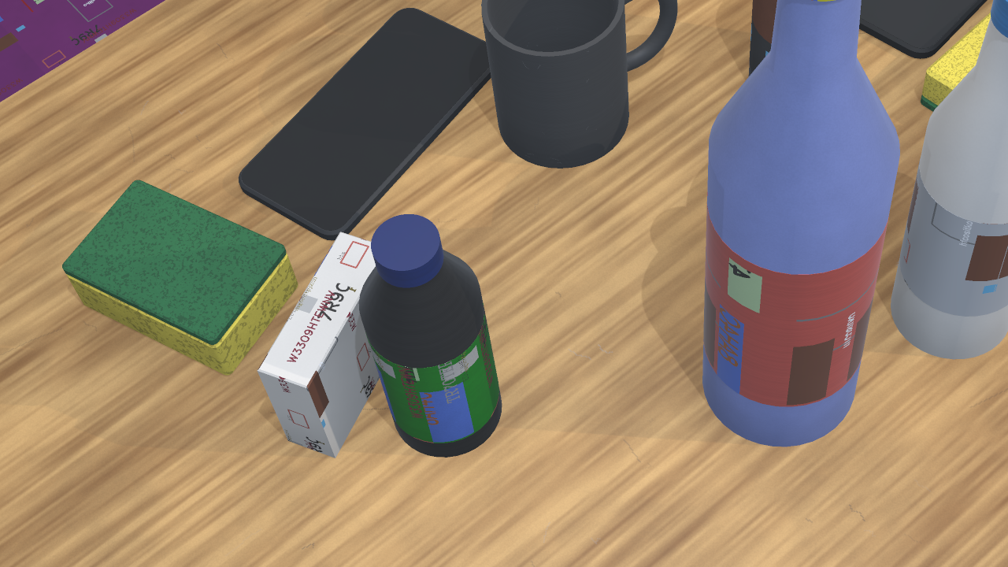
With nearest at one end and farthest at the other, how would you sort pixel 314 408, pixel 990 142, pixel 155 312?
pixel 990 142, pixel 314 408, pixel 155 312

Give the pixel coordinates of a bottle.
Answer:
[430,340]

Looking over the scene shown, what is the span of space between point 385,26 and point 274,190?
0.13 m

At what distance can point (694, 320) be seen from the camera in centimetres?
79.8

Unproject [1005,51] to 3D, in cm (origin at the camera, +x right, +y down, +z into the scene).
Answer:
(19.9, -9.2, 61.2)

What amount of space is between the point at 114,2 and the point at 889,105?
1.22 m

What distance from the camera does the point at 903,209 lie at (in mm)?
824

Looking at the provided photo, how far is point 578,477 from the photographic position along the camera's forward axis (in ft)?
2.47

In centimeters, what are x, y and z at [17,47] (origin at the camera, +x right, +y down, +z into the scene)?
(-57.6, -27.9, 182.2)

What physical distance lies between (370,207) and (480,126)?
8.3 cm

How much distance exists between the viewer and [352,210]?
2.783 ft

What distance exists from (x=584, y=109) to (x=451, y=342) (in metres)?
0.20

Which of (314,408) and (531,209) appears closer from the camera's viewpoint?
(314,408)

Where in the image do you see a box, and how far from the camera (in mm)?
(324, 353), 722 mm

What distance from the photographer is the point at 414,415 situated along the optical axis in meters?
0.73

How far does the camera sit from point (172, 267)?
0.80 metres

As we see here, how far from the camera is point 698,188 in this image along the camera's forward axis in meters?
0.84

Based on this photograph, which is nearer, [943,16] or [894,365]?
[894,365]

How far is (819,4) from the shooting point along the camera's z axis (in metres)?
0.53
